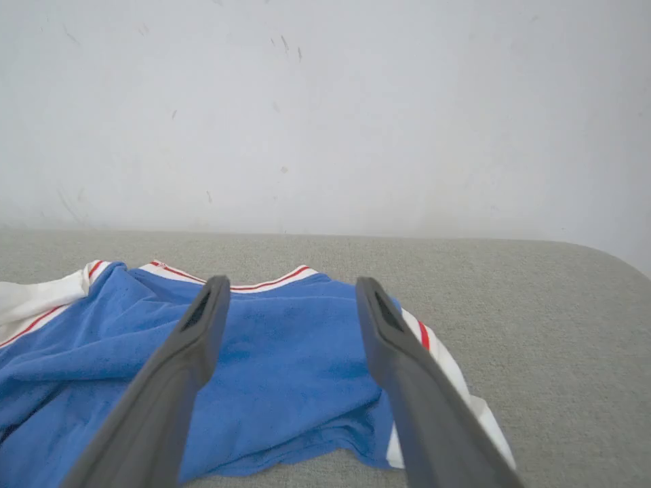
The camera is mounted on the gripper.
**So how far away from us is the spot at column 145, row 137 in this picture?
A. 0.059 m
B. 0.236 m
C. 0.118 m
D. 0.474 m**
D

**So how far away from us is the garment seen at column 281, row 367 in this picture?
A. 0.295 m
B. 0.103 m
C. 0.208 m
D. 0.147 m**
C

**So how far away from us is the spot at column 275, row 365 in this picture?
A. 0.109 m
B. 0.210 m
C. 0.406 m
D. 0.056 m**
B

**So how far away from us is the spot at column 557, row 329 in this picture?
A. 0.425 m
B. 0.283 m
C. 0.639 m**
B

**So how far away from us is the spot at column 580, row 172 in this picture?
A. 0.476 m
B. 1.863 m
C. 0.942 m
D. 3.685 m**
A

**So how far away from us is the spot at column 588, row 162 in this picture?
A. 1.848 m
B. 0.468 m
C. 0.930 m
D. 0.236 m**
B

